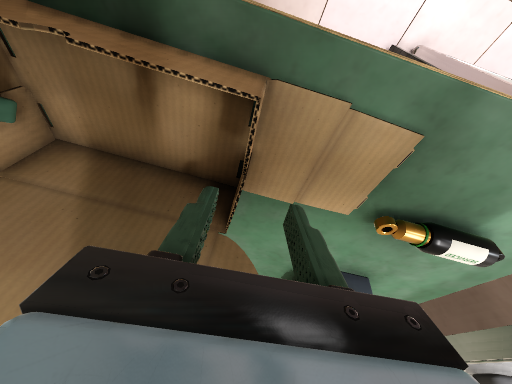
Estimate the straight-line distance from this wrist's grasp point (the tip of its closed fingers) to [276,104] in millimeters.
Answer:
95

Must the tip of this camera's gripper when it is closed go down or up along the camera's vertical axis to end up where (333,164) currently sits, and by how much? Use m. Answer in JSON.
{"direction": "up", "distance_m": 0.041}

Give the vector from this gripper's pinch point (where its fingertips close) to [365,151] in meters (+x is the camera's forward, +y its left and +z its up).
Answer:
(0.046, -0.111, 0.051)

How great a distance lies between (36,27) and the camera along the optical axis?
0.344 feet

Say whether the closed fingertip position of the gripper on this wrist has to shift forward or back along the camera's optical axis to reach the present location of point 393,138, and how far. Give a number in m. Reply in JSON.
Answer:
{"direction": "forward", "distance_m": 0.033}

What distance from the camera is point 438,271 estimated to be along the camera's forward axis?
13.44 inches

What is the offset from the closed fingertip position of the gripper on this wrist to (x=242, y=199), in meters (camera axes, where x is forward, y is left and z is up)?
(0.125, 0.016, 0.001)

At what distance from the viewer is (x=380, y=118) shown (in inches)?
6.99

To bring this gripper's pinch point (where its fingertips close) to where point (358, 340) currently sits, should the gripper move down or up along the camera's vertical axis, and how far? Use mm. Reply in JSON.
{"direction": "down", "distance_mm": 28}

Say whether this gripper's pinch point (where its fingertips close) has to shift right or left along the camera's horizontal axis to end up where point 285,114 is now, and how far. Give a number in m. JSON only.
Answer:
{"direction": "right", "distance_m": 0.030}

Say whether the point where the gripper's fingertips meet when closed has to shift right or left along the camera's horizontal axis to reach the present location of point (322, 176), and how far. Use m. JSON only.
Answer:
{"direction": "right", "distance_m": 0.078}

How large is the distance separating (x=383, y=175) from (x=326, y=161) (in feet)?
0.210

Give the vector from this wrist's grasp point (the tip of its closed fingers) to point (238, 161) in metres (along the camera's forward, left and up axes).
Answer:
(0.076, 0.017, 0.046)

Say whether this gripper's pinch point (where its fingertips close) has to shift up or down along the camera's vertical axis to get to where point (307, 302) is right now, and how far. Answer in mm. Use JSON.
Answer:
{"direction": "down", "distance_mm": 21}

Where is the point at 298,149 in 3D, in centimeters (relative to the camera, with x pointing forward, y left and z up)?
(20.7, -4.4, 4.4)

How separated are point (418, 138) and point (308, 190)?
4.51 inches

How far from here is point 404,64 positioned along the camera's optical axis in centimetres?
14.8

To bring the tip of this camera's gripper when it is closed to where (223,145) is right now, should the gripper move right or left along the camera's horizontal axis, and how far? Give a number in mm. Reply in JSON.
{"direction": "left", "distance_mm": 32}

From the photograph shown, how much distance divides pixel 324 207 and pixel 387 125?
119 mm

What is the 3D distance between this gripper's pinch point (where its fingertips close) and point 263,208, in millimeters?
134
